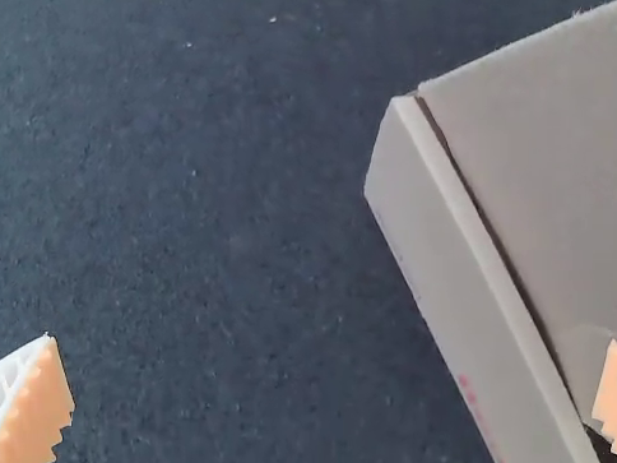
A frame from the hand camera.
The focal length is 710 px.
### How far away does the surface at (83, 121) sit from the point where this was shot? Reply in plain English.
I'd estimate 10.3 inches.

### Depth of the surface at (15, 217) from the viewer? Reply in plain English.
Around 9.9 inches.

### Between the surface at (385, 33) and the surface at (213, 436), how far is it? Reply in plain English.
Roughly 6.6 inches in a straight line.

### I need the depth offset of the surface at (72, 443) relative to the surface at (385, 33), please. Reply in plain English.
I'd say -1.7 inches.

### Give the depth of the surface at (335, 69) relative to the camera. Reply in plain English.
It's roughly 10.6 inches from the lens.

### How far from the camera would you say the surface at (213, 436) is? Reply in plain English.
It's about 9.2 inches away.

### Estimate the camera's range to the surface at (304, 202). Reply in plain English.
The depth is 10.0 inches.

